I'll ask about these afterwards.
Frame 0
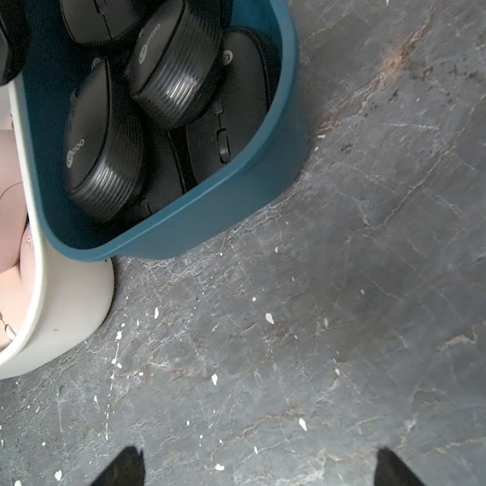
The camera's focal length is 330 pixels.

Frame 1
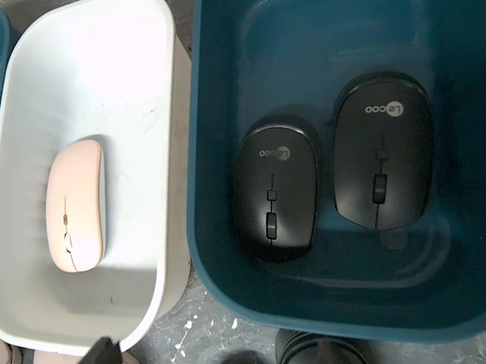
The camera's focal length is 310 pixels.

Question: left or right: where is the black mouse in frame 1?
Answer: Right

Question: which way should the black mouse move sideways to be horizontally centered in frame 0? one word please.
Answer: Right

